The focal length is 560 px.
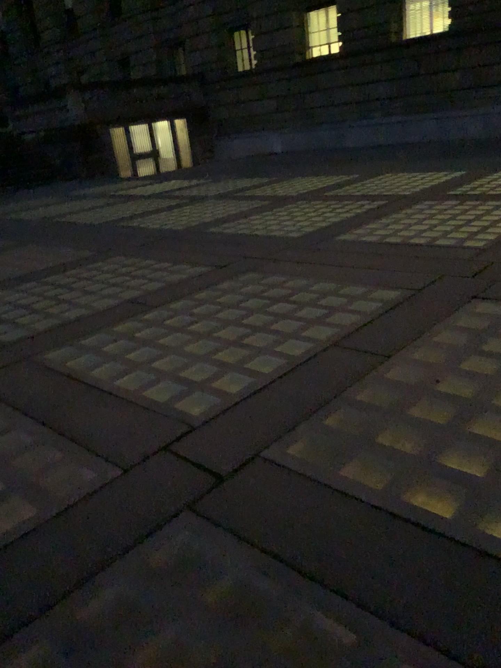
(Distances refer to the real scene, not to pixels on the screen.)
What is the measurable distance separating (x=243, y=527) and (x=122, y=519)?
459 mm

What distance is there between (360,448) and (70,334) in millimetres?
2559

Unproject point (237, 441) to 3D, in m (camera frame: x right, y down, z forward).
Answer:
(-0.05, 0.51, 2.49)

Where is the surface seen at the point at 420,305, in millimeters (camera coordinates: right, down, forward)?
(1161, -145, 3779)

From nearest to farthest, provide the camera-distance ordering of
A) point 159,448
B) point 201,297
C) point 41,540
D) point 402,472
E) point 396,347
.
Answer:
point 41,540
point 402,472
point 159,448
point 396,347
point 201,297

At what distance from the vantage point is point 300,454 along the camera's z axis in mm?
2336

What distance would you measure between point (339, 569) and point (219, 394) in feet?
4.46

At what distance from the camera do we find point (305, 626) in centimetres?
156

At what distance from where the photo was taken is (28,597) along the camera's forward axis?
1749 millimetres

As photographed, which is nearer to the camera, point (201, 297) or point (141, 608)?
point (141, 608)

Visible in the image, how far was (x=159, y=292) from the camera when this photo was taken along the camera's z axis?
4.81 metres

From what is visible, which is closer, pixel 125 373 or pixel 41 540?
pixel 41 540

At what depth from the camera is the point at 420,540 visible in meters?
1.79

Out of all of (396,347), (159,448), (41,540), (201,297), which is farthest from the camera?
(201,297)

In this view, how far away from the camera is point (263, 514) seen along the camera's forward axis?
6.57 feet

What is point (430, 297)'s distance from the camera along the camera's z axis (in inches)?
153

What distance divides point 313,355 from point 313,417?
70cm

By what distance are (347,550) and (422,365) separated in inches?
55.7

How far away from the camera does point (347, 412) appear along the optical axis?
261 centimetres

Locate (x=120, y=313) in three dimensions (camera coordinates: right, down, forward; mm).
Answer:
(-1029, -108, 4426)

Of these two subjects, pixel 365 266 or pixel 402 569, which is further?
pixel 365 266

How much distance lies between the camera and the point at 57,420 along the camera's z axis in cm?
286

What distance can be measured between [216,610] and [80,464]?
1064 millimetres
